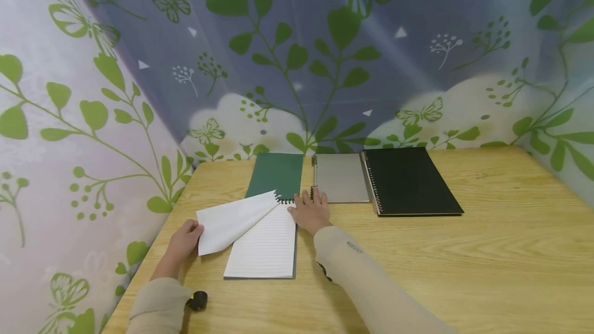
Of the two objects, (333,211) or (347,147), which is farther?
(347,147)

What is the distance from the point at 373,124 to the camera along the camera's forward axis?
2.132 ft

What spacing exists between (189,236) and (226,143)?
0.345 metres

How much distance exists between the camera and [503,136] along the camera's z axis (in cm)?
65.0

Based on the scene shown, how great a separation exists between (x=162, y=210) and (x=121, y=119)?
0.265 meters

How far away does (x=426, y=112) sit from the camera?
23.47 inches

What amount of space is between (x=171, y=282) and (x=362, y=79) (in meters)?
0.596

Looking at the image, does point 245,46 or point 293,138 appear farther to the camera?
point 293,138

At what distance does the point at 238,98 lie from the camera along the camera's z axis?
619mm

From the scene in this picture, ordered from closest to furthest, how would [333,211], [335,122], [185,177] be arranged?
[333,211] → [335,122] → [185,177]

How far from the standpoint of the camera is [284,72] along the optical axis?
553 millimetres

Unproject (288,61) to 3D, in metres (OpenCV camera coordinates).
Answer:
(-0.019, -0.269, 0.536)

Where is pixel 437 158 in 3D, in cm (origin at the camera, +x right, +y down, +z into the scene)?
(40.6, -2.9, 67.4)

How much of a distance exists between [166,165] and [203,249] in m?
0.290

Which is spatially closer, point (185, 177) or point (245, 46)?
point (245, 46)

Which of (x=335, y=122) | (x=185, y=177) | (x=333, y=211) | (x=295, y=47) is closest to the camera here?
(x=295, y=47)

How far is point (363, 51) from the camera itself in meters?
0.499

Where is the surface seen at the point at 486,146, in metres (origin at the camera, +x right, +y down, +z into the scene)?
(0.556, -0.067, 0.686)

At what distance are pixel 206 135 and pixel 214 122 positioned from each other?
0.206 ft

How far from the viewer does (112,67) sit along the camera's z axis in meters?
0.499

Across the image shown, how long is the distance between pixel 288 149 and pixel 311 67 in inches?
11.51

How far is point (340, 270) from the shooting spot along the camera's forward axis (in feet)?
1.159

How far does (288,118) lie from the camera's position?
654mm
